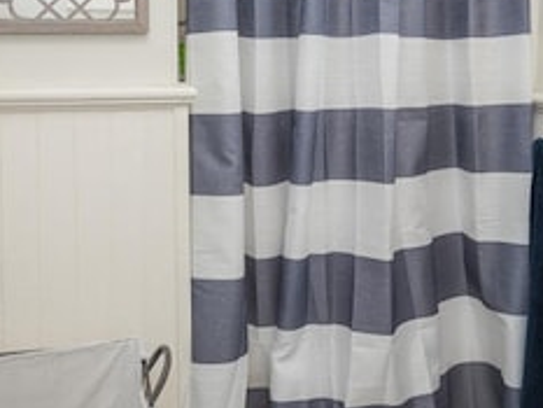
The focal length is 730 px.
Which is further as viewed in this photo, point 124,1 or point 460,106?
point 460,106

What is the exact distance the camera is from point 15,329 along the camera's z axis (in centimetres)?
143

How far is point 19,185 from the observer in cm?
137

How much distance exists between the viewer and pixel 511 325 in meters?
1.72

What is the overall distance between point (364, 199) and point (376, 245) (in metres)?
0.10

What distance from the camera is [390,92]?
156 centimetres

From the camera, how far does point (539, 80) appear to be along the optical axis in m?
1.67

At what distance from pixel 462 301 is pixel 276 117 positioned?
64 centimetres

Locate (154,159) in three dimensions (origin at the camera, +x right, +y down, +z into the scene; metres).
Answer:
(-0.22, -0.09, 1.43)

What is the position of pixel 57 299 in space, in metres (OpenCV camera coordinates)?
(-0.40, 0.17, 1.44)

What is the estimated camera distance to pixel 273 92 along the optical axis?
156 cm

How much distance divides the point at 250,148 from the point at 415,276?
0.49 metres

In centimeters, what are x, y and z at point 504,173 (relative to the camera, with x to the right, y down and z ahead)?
(54, -7, 166)

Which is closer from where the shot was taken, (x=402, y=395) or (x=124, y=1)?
(x=124, y=1)

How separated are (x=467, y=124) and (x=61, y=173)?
0.90 metres

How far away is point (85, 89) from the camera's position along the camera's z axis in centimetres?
135

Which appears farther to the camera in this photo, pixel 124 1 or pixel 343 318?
pixel 343 318

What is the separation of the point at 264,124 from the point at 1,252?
0.56 metres

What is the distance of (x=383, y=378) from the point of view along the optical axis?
170 centimetres

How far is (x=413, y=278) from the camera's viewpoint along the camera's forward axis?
1696 millimetres

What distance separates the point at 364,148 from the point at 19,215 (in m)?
0.71
